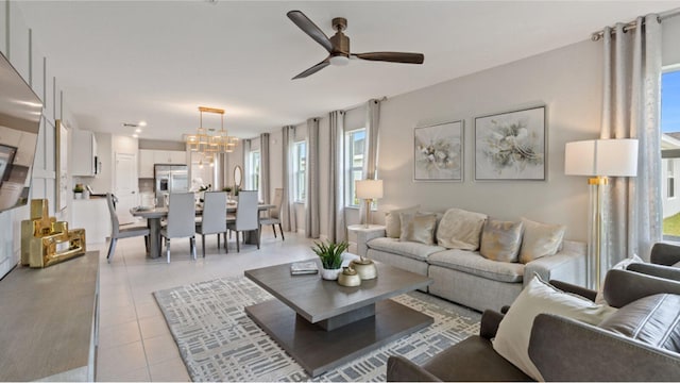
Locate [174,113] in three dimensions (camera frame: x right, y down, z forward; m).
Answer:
(-3.13, -1.48, 5.95)

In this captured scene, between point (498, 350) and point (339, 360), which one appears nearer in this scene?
point (498, 350)

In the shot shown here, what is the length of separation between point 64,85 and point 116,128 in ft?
12.4

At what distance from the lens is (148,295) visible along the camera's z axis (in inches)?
131

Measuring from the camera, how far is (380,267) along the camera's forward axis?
280 cm

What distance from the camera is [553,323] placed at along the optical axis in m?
0.99

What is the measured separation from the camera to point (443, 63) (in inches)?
139

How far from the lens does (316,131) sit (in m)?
6.52

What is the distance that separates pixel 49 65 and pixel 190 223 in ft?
8.30

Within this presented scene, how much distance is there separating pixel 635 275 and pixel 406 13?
2.22m

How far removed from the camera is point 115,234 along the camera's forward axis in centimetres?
464

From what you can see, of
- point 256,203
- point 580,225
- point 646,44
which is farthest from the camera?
point 256,203

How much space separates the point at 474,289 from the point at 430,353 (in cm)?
95

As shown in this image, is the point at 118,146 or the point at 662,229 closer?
the point at 662,229

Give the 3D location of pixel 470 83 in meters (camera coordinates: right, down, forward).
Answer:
(1.62, -1.34, 3.91)

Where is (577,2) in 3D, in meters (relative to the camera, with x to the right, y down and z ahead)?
(1.79, -1.42, 2.36)

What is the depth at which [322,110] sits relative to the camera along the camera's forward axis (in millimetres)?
5816

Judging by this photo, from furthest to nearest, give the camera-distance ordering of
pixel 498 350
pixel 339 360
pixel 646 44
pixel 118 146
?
pixel 118 146
pixel 646 44
pixel 339 360
pixel 498 350

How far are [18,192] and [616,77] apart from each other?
176 inches

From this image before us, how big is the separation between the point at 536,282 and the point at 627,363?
722mm

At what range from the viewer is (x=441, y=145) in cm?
424

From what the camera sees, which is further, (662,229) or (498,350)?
(662,229)

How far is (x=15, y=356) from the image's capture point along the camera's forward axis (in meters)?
1.07
